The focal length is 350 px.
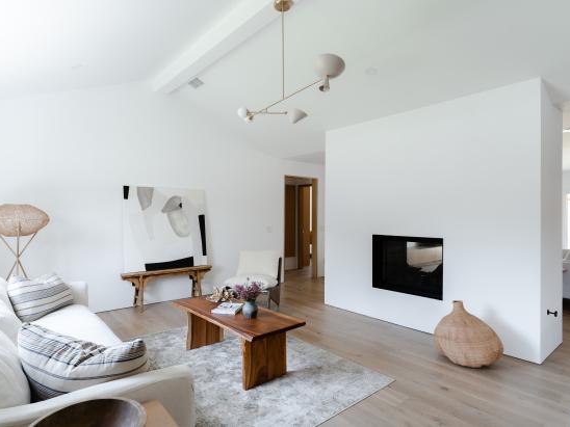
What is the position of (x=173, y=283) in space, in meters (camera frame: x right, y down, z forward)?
(-1.74, 1.09, 5.39)

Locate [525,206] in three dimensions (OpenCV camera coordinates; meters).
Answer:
(2.17, -0.07, 3.12)

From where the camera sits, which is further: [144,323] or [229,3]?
[144,323]

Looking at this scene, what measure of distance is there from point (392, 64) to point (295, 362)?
9.72 feet

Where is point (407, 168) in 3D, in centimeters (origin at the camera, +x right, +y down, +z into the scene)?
(143, -52, 406)

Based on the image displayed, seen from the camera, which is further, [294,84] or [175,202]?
[175,202]

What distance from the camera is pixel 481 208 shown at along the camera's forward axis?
342 cm

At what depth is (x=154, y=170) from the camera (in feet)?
17.0

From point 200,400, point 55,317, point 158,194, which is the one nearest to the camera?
point 200,400

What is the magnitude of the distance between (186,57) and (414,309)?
3.88m

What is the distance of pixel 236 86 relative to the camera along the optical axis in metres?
4.50

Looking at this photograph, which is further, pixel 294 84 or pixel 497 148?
pixel 294 84

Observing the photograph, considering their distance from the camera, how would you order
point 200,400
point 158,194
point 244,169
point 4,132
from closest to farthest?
1. point 200,400
2. point 4,132
3. point 158,194
4. point 244,169

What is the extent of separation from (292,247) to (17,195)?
5535mm

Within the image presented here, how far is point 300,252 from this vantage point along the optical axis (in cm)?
840

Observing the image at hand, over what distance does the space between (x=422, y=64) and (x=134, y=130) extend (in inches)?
153

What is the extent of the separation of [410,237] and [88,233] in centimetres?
413

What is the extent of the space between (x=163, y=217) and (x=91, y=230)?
3.21 feet

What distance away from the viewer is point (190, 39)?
3.55 metres

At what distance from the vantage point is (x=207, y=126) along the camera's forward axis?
5746mm

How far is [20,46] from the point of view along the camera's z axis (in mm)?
2656

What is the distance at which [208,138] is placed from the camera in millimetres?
5773

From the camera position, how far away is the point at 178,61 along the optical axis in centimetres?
414
